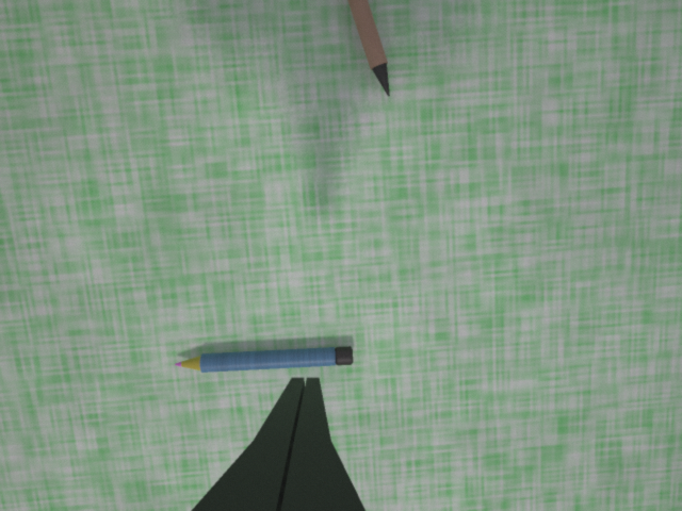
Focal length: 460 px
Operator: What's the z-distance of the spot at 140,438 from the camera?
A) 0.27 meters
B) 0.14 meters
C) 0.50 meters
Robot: A) 0.27 meters
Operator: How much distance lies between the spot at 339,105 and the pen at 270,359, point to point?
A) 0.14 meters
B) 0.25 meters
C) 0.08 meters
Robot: A) 0.14 meters
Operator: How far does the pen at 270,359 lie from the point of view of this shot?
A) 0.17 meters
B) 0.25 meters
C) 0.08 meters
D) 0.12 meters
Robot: B) 0.25 meters
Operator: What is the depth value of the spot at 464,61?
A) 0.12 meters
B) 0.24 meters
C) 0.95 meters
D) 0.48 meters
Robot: B) 0.24 meters
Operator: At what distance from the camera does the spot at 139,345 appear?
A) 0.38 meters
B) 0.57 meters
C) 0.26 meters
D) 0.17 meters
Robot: C) 0.26 meters
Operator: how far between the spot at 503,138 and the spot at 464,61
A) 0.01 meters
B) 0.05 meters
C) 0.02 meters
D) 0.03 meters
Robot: B) 0.05 meters
